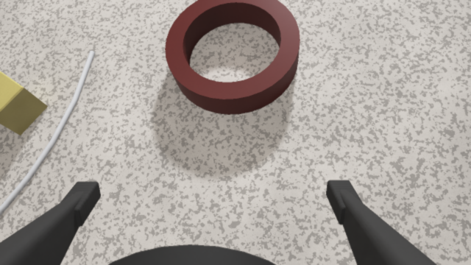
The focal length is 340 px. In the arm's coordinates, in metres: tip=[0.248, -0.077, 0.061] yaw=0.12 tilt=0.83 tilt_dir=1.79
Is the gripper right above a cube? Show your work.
Cube: at (18, 105)
Spot straight below the gripper: (232, 217)
Error right in the picture ~ -0.162 m
Error up in the picture ~ 0.085 m
Picture right, in the arm's axes = (cos(yaw), sin(yaw)) = (cos(0.12), sin(0.12)) = (0.993, 0.120)
Picture up, in the arm's axes = (-sin(yaw), cos(yaw)) = (-0.120, 0.993)
Move = error right * picture right + error up * picture up = -0.162 * (0.993, 0.120) + 0.085 * (-0.120, 0.993) = (-0.171, 0.065) m
New position = tip + move = (0.248, -0.077) + (-0.171, 0.065) = (0.077, -0.012) m
Distance to move = sqrt((-0.171)**2 + 0.065**2) = 0.183 m
Lined up (within 0.02 m)? 0.183 >= 0.02, so no
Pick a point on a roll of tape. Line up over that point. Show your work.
Roll of tape: at (242, 90)
Spot straight below the gripper: (232, 217)
Error right in the picture ~ 0.010 m
Error up in the picture ~ 0.083 m
Picture right, in the arm's axes = (cos(yaw), sin(yaw)) = (cos(0.12), sin(0.12)) = (0.993, 0.120)
Picture up, in the arm's axes = (-sin(yaw), cos(yaw)) = (-0.120, 0.993)
Move = error right * picture right + error up * picture up = 0.010 * (0.993, 0.120) + 0.083 * (-0.120, 0.993) = (0.000, 0.084) m
New position = tip + move = (0.248, -0.077) + (0.000, 0.084) = (0.248, 0.007) m
Distance to move = sqrt(0.000**2 + 0.084**2) = 0.084 m
Lined up to begin with (within 0.02 m)? 0.084 >= 0.02, so no
